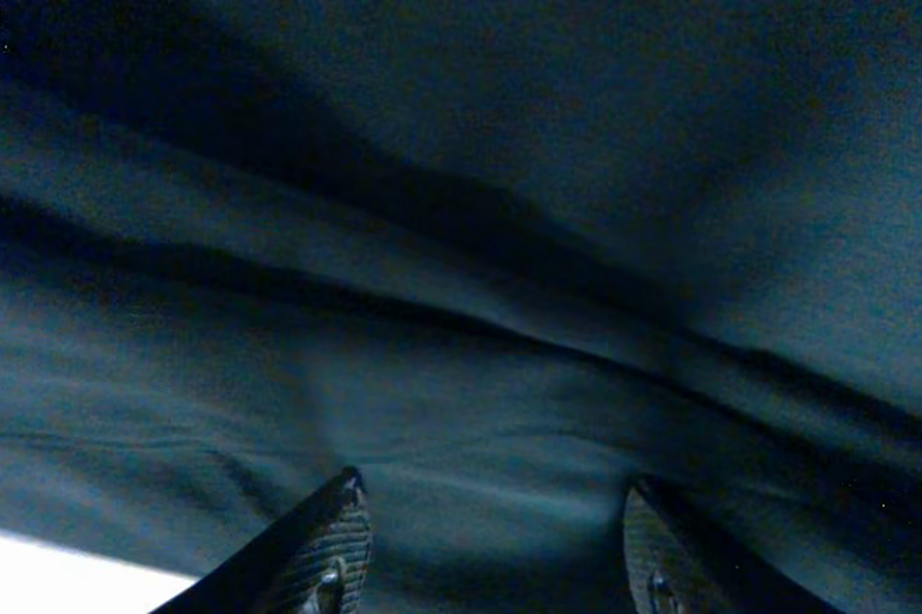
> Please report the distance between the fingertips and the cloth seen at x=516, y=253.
1.8in.
